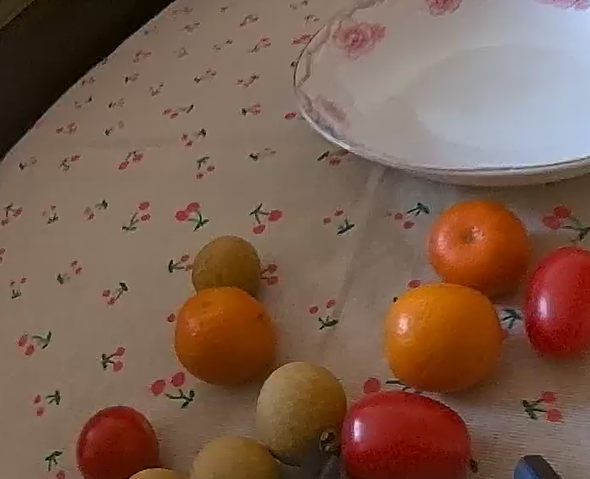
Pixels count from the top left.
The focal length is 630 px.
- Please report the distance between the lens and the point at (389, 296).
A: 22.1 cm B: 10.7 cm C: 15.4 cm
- A
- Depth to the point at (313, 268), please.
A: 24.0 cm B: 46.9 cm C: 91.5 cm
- A
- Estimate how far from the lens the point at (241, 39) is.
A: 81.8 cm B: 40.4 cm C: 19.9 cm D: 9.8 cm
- B
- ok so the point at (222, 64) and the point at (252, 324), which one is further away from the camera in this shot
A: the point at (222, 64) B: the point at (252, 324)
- A
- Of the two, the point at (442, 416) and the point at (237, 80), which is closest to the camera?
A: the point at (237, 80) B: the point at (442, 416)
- B
